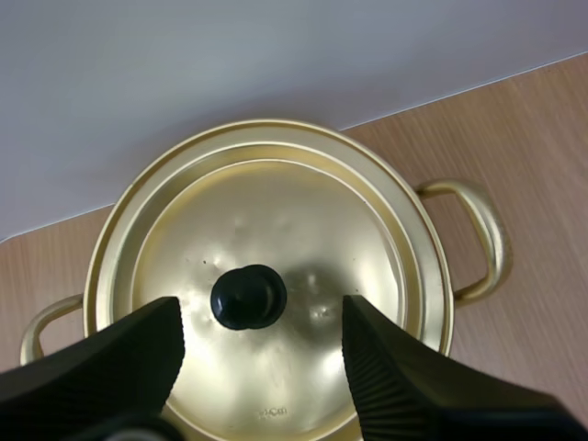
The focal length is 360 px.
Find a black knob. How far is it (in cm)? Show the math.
Location: (248, 298)
Endpoints: (210, 299), (285, 295)
Span in the image = √((285 − 210)² + (299 − 295)²) = 75 px
Real span ≈ 3.1 cm
Depth = focal length × real span / span in the image = 360 × 3.1 / 75 = 14.9 cm
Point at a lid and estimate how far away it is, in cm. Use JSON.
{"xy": [287, 197], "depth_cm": 16.5}
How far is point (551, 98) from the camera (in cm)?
22.4
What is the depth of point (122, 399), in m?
0.084
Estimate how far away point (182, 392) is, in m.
0.162
